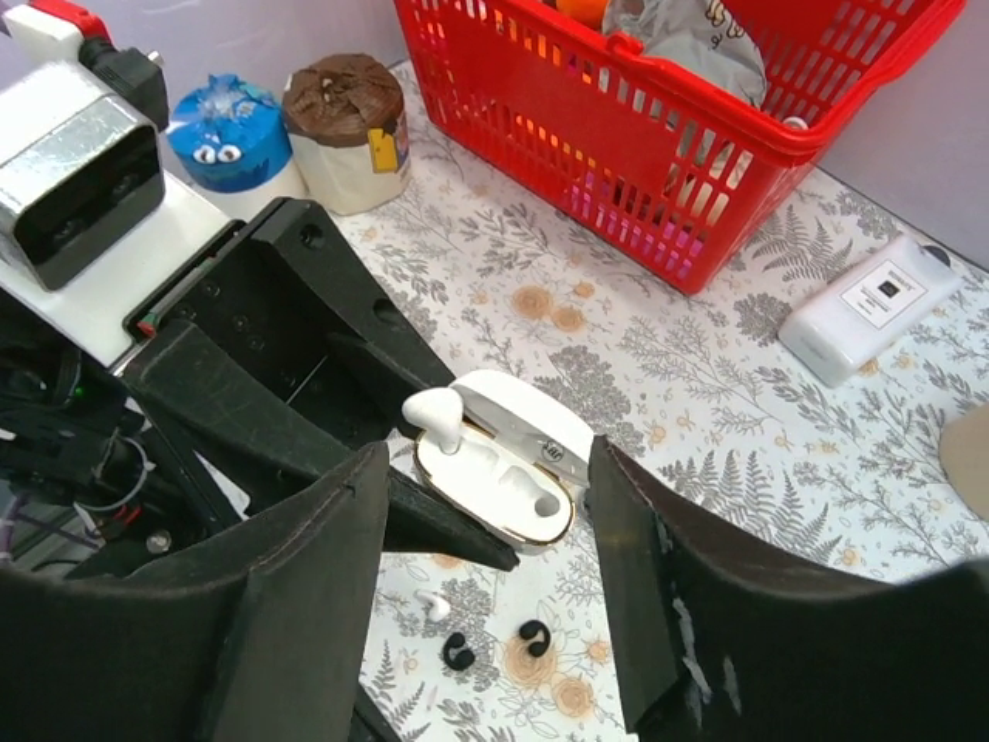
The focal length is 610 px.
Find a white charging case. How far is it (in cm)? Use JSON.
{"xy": [516, 475], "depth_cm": 18.3}
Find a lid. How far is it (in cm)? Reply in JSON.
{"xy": [527, 421], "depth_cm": 17.3}
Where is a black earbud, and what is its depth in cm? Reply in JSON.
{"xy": [461, 660], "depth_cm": 46.0}
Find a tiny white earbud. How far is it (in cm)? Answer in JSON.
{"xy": [435, 602], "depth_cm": 48.0}
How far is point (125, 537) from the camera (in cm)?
50.8
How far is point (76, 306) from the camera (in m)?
0.164
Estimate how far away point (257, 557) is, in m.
0.079
